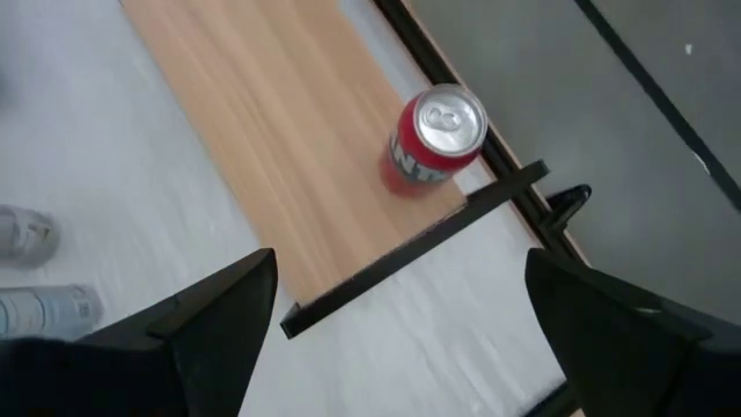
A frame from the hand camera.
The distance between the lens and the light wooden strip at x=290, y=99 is 38.9cm.
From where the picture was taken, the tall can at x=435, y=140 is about 26.6cm away.
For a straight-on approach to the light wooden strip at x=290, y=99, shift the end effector 9.4cm to the left and 2.4cm up.
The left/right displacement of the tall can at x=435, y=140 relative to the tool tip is 3.5cm to the right.
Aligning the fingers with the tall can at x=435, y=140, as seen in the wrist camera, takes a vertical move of 0.7cm up.
